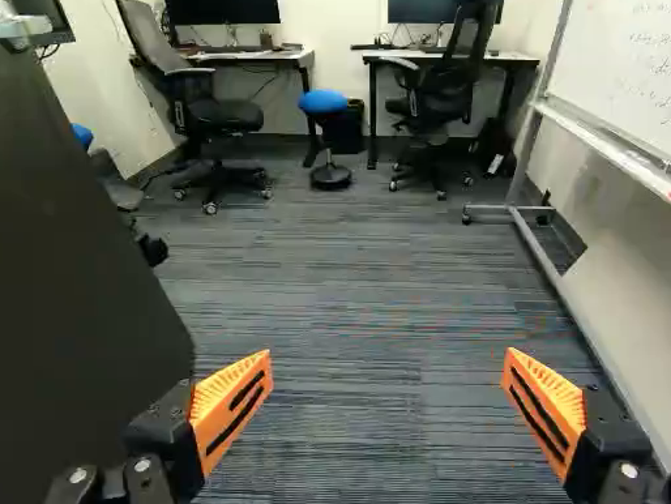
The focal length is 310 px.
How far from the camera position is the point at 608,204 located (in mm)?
1306

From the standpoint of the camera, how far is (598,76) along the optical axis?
1.077 metres

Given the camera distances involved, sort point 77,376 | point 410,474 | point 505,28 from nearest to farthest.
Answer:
point 77,376 < point 410,474 < point 505,28

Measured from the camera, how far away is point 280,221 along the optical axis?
2.063m

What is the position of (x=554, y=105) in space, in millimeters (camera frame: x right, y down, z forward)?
(1012, -684, 1396)

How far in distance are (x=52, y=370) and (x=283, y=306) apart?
91.2 cm

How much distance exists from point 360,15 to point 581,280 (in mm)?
2549

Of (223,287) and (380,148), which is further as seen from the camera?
(380,148)

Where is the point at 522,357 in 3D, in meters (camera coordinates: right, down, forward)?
(0.098, 0.055, 0.147)

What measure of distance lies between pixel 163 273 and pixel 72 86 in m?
1.333

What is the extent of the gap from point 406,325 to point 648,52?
3.856 ft

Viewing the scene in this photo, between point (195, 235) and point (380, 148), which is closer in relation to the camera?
point (195, 235)

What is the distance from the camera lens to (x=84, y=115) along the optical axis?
2.210 meters

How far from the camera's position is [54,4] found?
60.29 inches

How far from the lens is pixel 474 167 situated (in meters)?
2.632

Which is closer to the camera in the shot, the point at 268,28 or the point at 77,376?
the point at 77,376

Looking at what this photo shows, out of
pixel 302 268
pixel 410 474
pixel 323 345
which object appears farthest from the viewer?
pixel 302 268

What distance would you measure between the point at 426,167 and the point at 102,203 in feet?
7.329

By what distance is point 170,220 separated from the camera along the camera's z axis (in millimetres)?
2152

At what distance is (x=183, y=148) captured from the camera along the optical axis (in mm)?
3113

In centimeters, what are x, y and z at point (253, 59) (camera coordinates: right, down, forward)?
(-53.1, -128.3, 235.0)

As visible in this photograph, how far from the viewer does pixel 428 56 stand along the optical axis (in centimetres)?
224.0

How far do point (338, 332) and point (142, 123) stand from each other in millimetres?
2393
